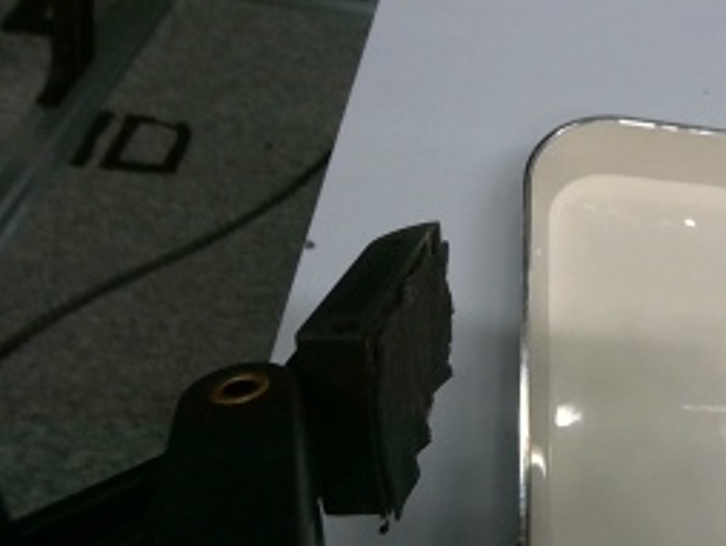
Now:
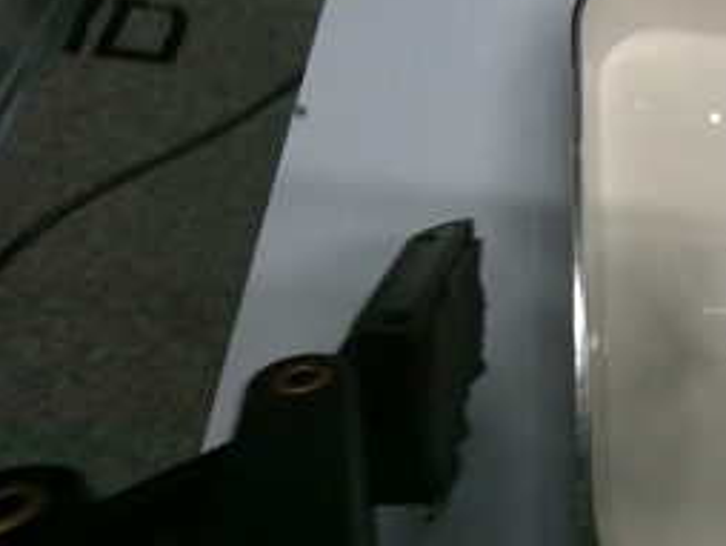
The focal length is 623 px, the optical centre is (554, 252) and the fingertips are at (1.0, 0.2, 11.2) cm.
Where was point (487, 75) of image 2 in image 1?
[459, 215]
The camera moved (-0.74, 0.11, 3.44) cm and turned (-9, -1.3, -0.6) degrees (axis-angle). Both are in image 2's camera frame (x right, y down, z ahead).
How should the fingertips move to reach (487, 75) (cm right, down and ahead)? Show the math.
Match in image 1: (459, 215)
Lens distortion: small
Without the rotation = (459, 215) rotated by (9, 1.3, 0.6) degrees = (472, 114)
Disparity in y = 114 - 75 = 39 px
Pixels from centre = 114 - 252 = -138 px
Depth = (focal length · move down - pixels from centre · move ahead) / disparity = (623 · 0.11 - (-138) · 3.44) / 39 = (68.53 - (-474.72)) / 39 = 543.25 / 39 = 13.9 cm
Right of the camera = (x - centre x) · depth / focal length = (487 - 554) · 13.9 / 623 = -1.5 cm
Down from the camera = (y - centre y) · depth / focal length = (75 - 252) · 13.9 / 623 = -3.9 cm
Offset = (right, down, depth) - fingertips = (-1.5, -3.9, 13.9) - (1.0, 0.2, 11.2) = (-2.5, -4.1, 2.7) cm
Between the fingers? no
